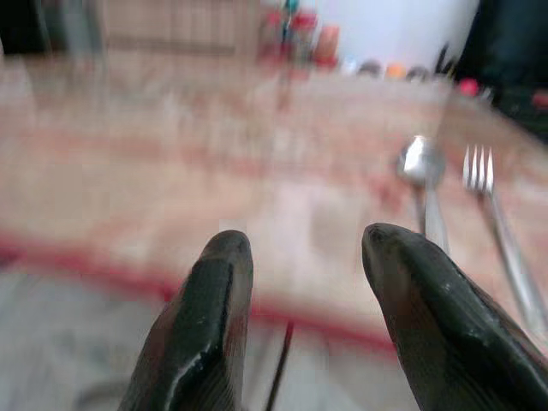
Guess how far the spoon at (417, 158) is from the lens. In cm, please.
=> 29.3
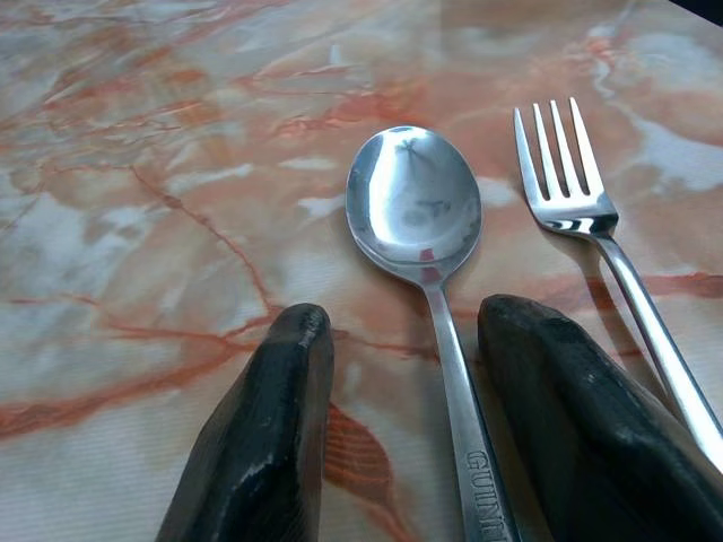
Guess how far the spoon at (418, 225) is from the lens. In cm, please.
=> 12.8
